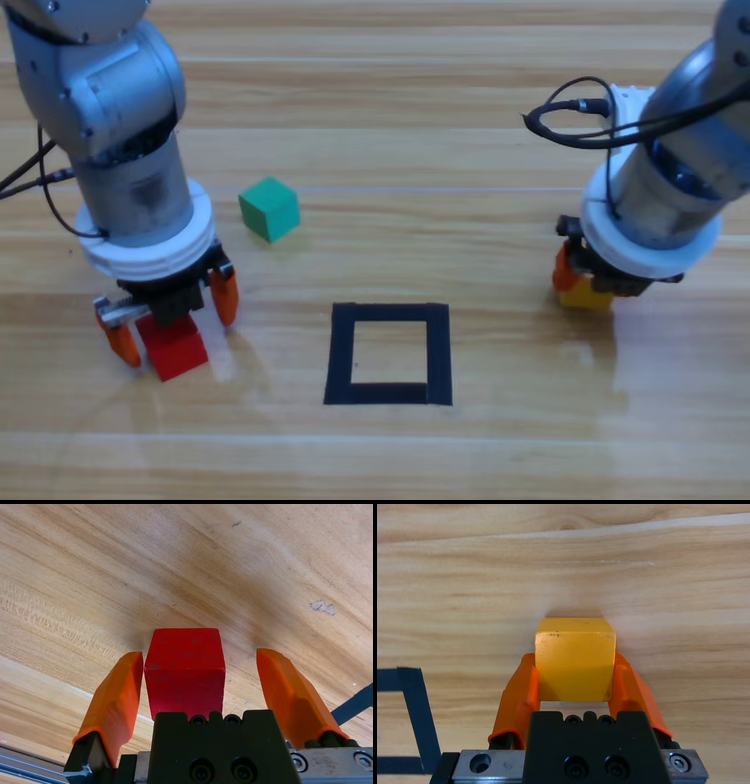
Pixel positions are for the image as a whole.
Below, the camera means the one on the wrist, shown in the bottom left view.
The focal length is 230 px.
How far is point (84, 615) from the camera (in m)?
0.140
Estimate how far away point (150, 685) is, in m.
0.114
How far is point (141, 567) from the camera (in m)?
0.124
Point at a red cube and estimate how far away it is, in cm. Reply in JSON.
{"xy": [185, 670], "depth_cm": 10.8}
